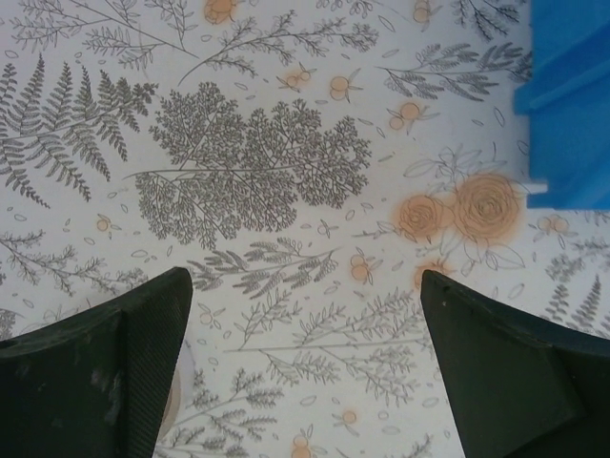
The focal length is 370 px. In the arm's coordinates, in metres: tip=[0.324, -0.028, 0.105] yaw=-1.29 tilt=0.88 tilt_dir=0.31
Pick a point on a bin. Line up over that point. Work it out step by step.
Bin: at (572, 114)
Spot straight below the gripper: (312, 259)
Offset right in the picture ≈ 0.132 m
Offset up in the picture ≈ 0.076 m
Picture right, in the arm's axes = (cos(yaw), sin(yaw)) = (cos(-1.29), sin(-1.29)) = (0.277, -0.961)
Picture up, in the arm's axes = (-sin(yaw), cos(yaw)) = (0.961, 0.277)
Move = offset right × picture right + offset up × picture up = 0.132 × (0.277, -0.961) + 0.076 × (0.961, 0.277) = (0.110, -0.106) m
New position = tip + move = (0.324, -0.028) + (0.110, -0.106) = (0.434, -0.134) m
Length of the move = √(0.110² + (-0.106)²) = 0.153 m
Lined up before the move (within 0.02 m)? 0.153 ≥ 0.02, so no
